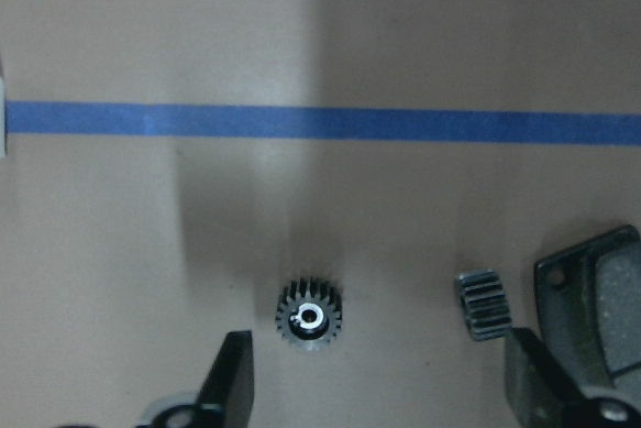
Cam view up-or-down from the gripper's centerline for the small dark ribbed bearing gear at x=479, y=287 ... up
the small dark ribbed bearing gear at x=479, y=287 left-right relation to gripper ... right
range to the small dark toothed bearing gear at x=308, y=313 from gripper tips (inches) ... 1
